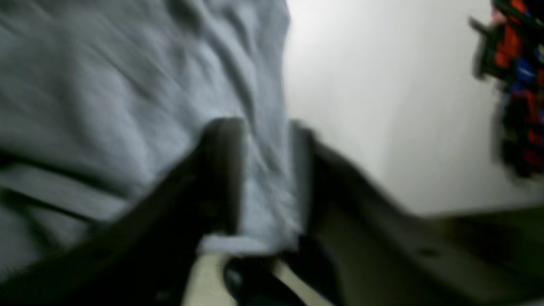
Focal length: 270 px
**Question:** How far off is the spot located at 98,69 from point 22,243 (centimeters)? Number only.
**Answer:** 12.6

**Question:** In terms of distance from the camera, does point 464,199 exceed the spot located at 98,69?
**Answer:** yep

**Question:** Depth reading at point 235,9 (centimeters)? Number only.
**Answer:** 24.1

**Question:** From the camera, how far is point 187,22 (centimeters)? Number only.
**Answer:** 21.6

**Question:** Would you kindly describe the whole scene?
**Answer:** A blurry close view shows a crumpled greyish-blue cloth spread over a pale flat surface. Dark gripper fingers reach in from the bottom of the view, in front of the cloth. On the right there is a cluster of dark items with touches of red and blue.

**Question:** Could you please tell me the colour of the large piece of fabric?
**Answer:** Greyish blue

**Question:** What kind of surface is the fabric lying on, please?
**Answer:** A plain, pale flat surface

